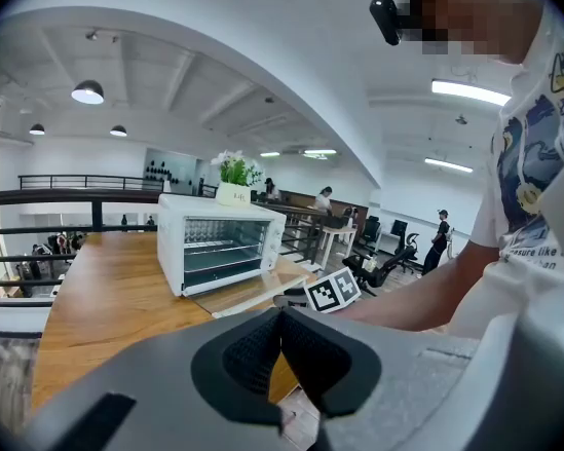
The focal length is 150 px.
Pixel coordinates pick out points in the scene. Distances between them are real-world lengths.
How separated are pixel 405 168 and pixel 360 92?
11.656 ft

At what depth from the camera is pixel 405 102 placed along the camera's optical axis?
7.105ft

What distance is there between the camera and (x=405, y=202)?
4.465 meters

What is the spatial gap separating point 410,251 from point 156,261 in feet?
8.899

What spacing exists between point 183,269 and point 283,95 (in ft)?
6.582

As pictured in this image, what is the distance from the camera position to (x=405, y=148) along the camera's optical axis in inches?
152.36

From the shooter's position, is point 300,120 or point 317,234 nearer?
point 317,234

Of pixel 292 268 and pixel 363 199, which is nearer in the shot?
pixel 292 268

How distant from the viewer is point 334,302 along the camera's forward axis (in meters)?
0.262

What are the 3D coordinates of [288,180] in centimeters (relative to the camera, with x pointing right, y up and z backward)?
(24.6, 181.6, -605.6)

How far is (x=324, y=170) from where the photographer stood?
225.92 inches

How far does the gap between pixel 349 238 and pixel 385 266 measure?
2042mm

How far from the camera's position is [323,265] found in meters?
3.023

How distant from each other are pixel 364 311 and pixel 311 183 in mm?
6040

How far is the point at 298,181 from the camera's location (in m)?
6.000

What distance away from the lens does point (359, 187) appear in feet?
17.306

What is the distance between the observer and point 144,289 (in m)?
0.389

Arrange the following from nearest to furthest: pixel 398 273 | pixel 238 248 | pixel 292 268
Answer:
pixel 238 248 < pixel 292 268 < pixel 398 273

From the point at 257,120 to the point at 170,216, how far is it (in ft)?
16.694

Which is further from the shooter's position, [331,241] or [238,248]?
[331,241]

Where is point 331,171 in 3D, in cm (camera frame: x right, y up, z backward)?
(189.8, 210.6, -563.7)

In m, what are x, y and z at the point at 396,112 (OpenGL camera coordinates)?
(2.612, 2.604, -2.600)

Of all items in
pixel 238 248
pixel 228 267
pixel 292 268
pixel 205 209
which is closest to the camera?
pixel 205 209
